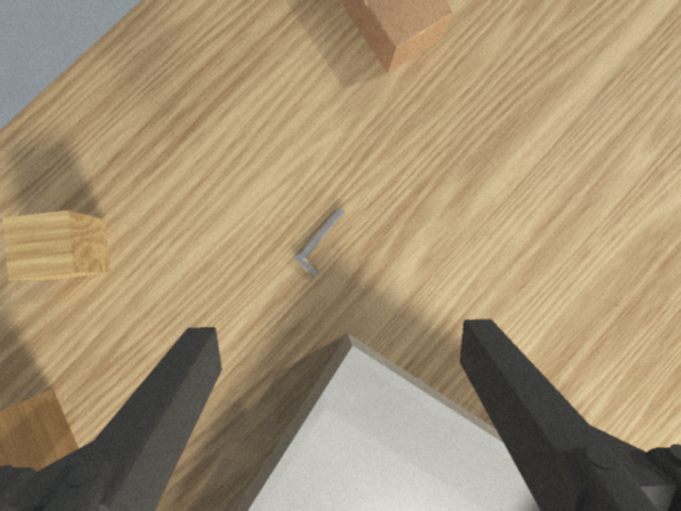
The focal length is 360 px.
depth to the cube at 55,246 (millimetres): 166
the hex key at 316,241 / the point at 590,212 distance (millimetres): 159
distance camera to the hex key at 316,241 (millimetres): 197
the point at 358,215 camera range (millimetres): 203
